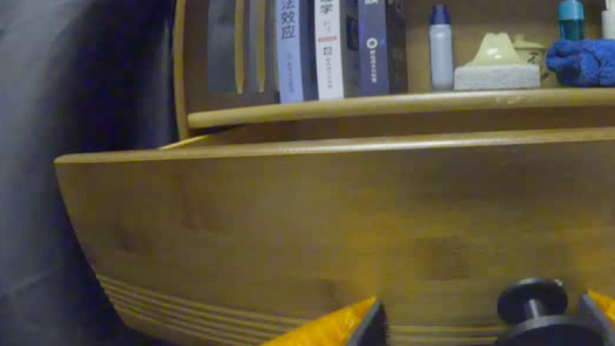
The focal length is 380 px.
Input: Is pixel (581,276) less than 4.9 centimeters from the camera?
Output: No.
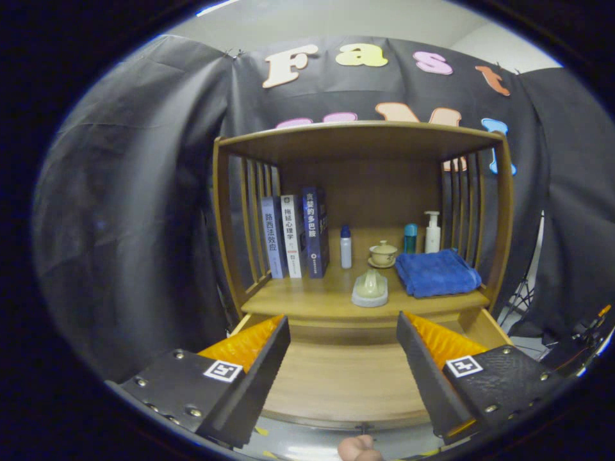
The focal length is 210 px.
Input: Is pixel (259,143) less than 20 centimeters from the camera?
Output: No.
